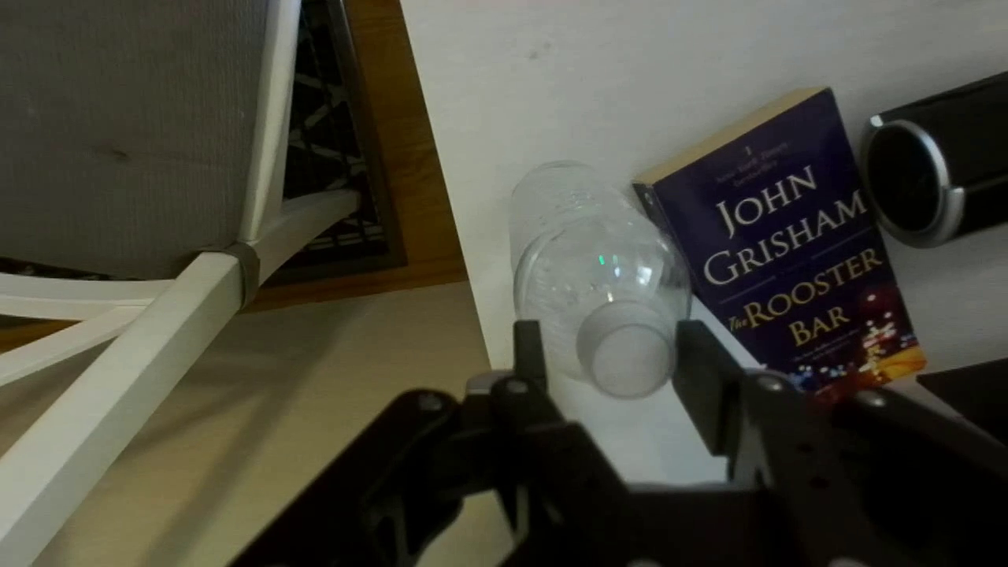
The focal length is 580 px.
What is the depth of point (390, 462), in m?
0.10
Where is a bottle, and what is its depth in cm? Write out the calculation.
Position in the image: (596, 262)
Endpoints: (514, 285), (687, 273)
Size in pixels = √((687 − 514)² + (285 − 273)²) = 173 px
Actual size ≈ 6.1 cm
Depth = focal length × actual size / size in pixels = 580 × 6.1 / 173 = 20.5 cm
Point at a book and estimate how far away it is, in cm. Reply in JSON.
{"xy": [754, 199], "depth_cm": 32.0}
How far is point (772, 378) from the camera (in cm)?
12.9
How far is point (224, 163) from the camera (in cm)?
49.5
